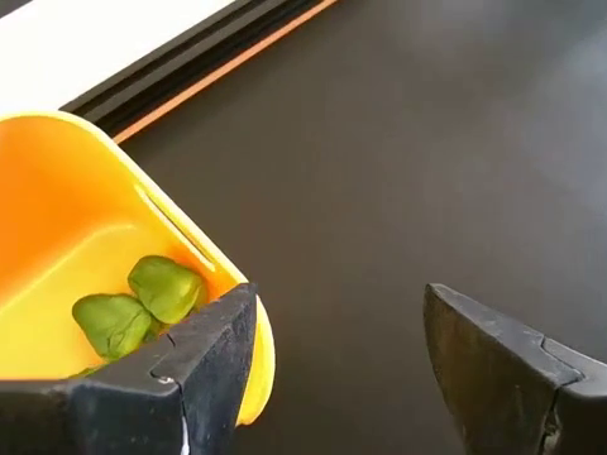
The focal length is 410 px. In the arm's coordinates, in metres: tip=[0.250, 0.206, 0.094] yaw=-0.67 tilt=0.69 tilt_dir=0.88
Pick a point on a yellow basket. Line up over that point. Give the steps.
Yellow basket: at (32, 214)
Going straight down, the gripper lands at: (322, 338)
Gap right in the picture ≈ -0.138 m
Gap up in the picture ≈ 0.053 m
Picture right, in the arm's axes = (cos(yaw), sin(yaw)) = (cos(-0.67), sin(-0.67)) = (0.784, -0.621)
Picture up, in the arm's axes = (-sin(yaw), cos(yaw)) = (0.621, 0.784)
Move = gap right * picture right + gap up * picture up = -0.138 * (0.784, -0.621) + 0.053 * (0.621, 0.784) = (-0.075, 0.127) m
Goal = tip + move = (0.250, 0.206) + (-0.075, 0.127) = (0.175, 0.333) m
Distance to move = sqrt((-0.075)^2 + 0.127^2) = 0.147 m
Lined up before moving (within 0.02 m)? 0.147 >= 0.02, so no
